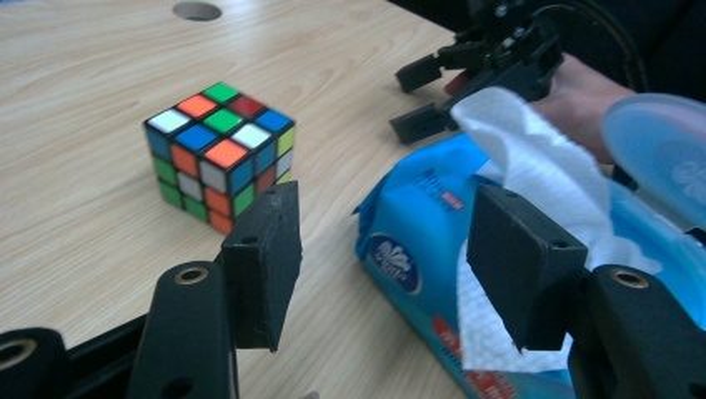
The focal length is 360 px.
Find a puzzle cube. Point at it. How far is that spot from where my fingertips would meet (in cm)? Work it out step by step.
Where the fingertips would meet: at (369, 184), depth ~ 10.8 cm
Puzzle cube: at (218, 137), depth ~ 18.4 cm
Ahead = object depth - fingertip depth = 18.4 - 10.8 = 7.6 cm
Right of the fingertips ~ -7.3 cm
Down from the fingertips ~ -2.7 cm
Distance = sqrt(ahead**2 + right**2 + down**2) = sqrt(7.6**2 + (-7.3)**2 + (-2.7)**2) = 10.9 cm
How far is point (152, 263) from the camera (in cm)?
19.2
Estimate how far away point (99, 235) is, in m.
0.196
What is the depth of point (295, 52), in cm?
37.0
